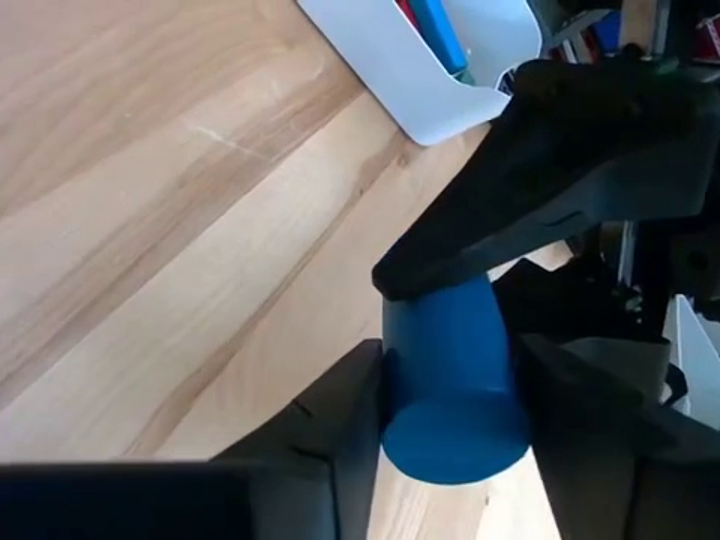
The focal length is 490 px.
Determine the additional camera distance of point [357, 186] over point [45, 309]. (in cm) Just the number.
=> 12.3
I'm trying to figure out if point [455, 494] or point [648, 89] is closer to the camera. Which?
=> point [648, 89]
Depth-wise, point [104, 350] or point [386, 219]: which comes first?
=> point [104, 350]
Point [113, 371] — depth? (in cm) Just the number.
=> 18.4
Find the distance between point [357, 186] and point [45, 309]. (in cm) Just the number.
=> 17.6
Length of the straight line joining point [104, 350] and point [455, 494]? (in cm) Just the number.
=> 20.8
